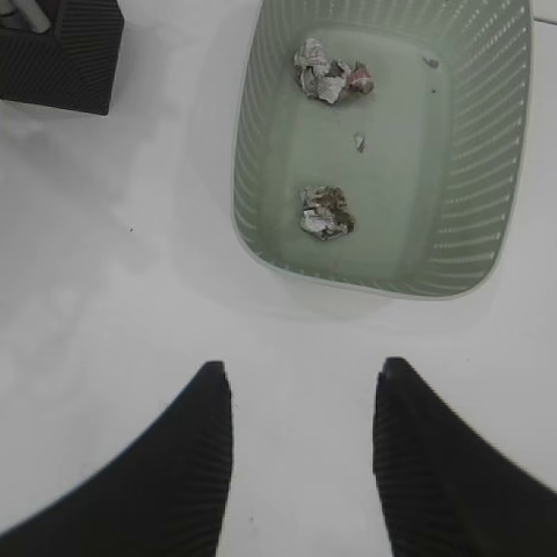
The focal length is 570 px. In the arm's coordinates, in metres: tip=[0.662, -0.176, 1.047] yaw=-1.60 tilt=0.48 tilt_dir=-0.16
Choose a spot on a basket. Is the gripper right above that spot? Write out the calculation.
Basket: pixel (490, 174)
Spot straight below the gripper: (265, 314)
Error right in the image ≈ 0.135 m
Error up in the image ≈ 0.086 m
Image right, in the arm's axes = (cos(yaw), sin(yaw)) = (cos(-1.60), sin(-1.60)) = (-0.029, -1.000)
Image up, in the arm's axes = (-sin(yaw), cos(yaw)) = (1.000, -0.029)
Move = error right · image right + error up · image up = 0.135 · (-0.029, -1.000) + 0.086 · (1.000, -0.029) = (0.082, -0.137) m
Goal = tip + move = (0.662, -0.176) + (0.082, -0.137) = (0.744, -0.313) m
Distance to move = √(0.082² + (-0.137)²) = 0.160 m
Lined up (within 0.02 m)? 0.160 ≥ 0.02, so no
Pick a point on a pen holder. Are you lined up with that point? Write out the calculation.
Pen holder: pixel (50, 52)
Spot straight below the gripper: (265, 314)
Error right in the image ≈ -0.114 m
Error up in the image ≈ 0.142 m
Image right, in the arm's axes = (cos(yaw), sin(yaw)) = (cos(-1.60), sin(-1.60)) = (-0.029, -1.000)
Image up, in the arm's axes = (-sin(yaw), cos(yaw)) = (1.000, -0.029)
Move = error right · image right + error up · image up = -0.114 · (-0.029, -1.000) + 0.142 · (1.000, -0.029) = (0.145, 0.110) m
Goal = tip + move = (0.662, -0.176) + (0.145, 0.110) = (0.807, -0.066) m
Distance to move = √(0.145² + 0.110²) = 0.182 m
Lined up (within 0.02 m)? 0.182 ≥ 0.02, so no
